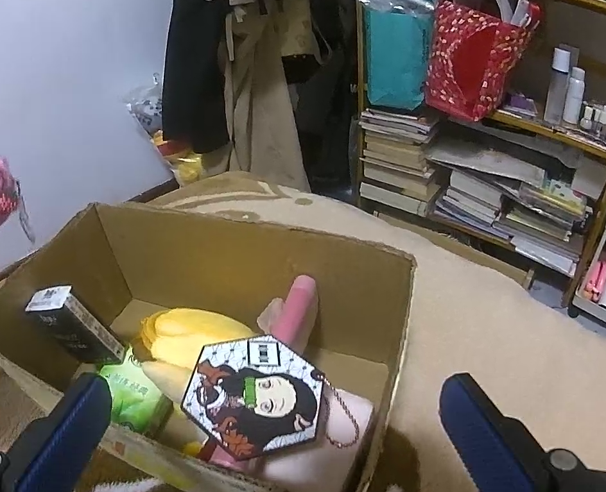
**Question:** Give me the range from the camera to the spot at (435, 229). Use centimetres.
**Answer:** 108 centimeters

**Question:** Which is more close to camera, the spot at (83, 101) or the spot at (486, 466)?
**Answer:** The spot at (486, 466)

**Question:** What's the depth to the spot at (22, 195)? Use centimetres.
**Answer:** 97 centimeters

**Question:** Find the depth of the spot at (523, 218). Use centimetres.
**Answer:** 91 centimeters

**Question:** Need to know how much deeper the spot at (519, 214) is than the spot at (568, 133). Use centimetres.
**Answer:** 20 centimeters

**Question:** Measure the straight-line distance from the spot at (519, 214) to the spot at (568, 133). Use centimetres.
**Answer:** 26 centimeters

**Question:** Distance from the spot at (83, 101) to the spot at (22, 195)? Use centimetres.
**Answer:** 34 centimeters

